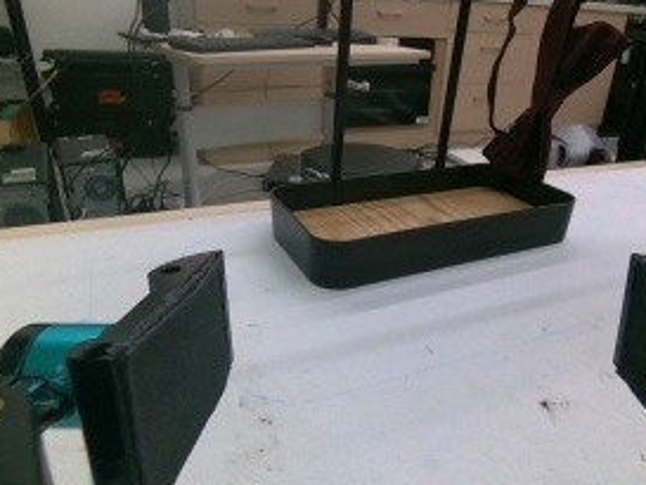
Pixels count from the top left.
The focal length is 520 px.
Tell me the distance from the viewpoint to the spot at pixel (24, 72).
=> 98.1 inches.
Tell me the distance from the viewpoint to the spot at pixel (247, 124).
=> 75.0 inches.
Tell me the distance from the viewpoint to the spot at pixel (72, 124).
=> 101.6 inches.
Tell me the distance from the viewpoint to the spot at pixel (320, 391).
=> 8.6 inches.
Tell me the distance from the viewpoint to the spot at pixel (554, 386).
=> 8.6 inches.
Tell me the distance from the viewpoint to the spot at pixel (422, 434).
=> 7.7 inches.
